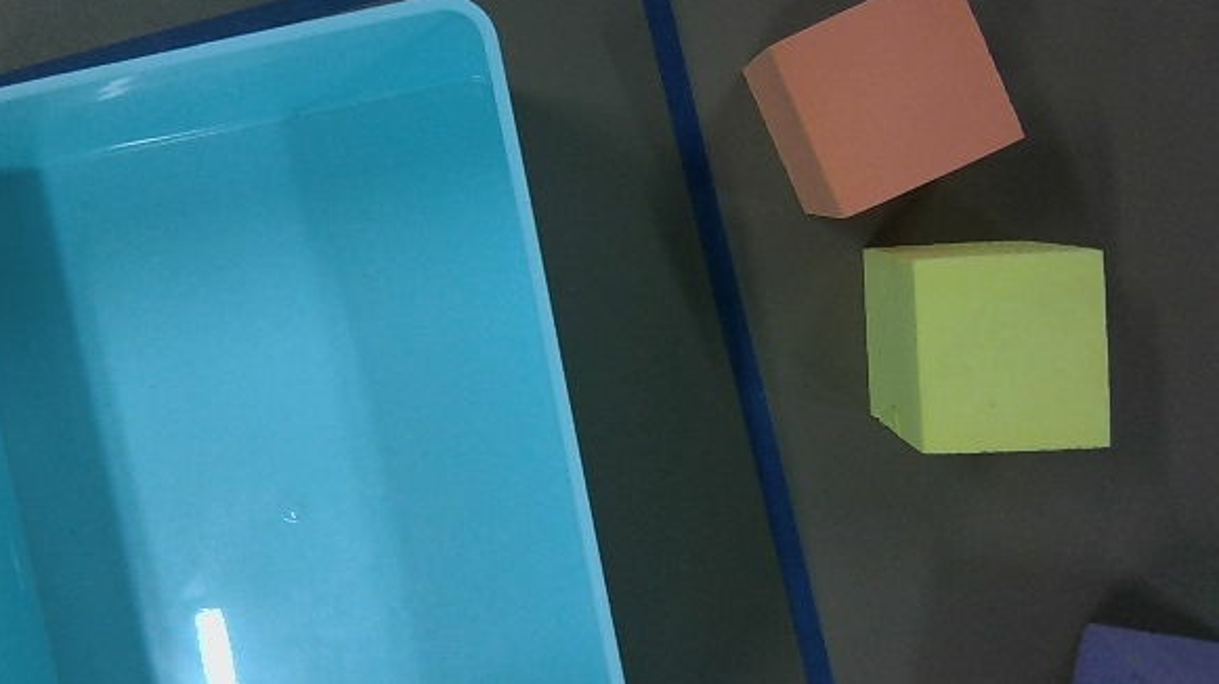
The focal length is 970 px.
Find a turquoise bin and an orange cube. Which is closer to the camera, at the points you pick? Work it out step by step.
Turquoise bin: pixel (227, 462), depth ≈ 37.9 cm
Orange cube: pixel (880, 99), depth ≈ 30.9 cm
Comparison: 30.9 < 37.9
Closer: orange cube
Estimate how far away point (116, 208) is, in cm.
37.5
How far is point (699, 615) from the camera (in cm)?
37.8
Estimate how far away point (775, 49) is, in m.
0.311
